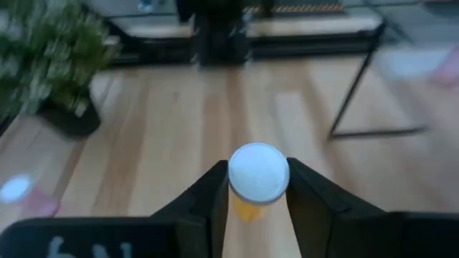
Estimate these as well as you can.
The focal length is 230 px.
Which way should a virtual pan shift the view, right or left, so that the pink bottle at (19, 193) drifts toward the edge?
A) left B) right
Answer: B) right
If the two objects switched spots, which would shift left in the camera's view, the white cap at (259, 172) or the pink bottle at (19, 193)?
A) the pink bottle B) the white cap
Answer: B) the white cap
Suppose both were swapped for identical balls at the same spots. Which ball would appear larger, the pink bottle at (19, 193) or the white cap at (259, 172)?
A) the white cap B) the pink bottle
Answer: A) the white cap
